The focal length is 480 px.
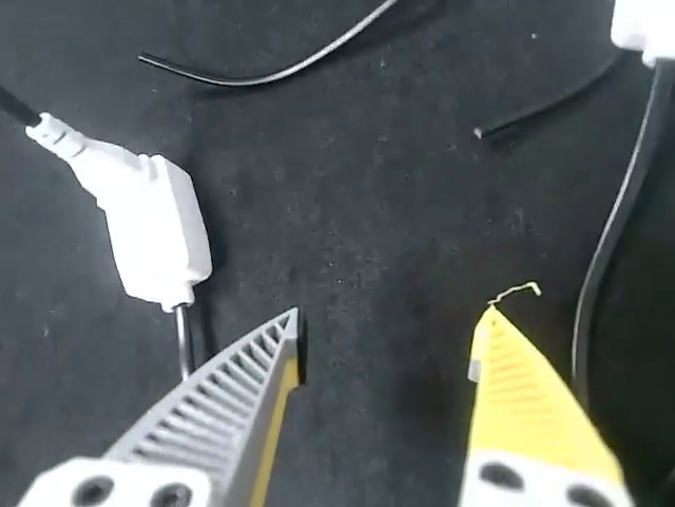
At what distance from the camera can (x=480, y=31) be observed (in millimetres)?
166

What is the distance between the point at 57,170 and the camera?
22.1cm

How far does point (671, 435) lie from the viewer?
120 mm

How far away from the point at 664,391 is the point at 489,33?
0.121 metres

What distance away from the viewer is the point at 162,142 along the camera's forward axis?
0.664ft

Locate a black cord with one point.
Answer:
(612,233)

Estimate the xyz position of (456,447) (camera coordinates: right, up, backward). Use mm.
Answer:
(37, -57, -136)

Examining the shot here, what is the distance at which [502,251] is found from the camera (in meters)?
0.145

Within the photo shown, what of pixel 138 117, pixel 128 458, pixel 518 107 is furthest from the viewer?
pixel 138 117

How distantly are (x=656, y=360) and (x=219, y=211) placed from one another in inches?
5.76

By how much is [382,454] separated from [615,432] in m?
0.063

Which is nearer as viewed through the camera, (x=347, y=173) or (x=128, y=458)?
(x=128, y=458)

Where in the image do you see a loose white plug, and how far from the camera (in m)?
(159, 226), 0.167 m

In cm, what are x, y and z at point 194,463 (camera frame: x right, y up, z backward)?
(-2.2, -3.6, -8.0)

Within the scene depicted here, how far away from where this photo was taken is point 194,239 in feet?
0.560

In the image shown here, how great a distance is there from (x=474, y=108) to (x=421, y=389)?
92mm

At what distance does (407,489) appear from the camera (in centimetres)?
13.8

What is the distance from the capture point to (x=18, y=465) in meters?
0.189

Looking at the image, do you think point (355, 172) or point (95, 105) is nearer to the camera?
point (355, 172)
